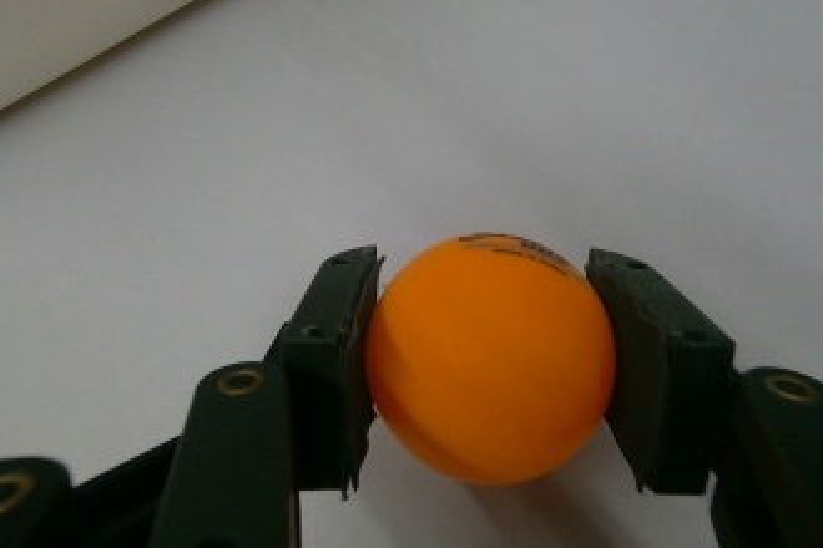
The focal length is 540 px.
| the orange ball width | 3.3 centimeters |
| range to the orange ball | 6.5 centimeters |
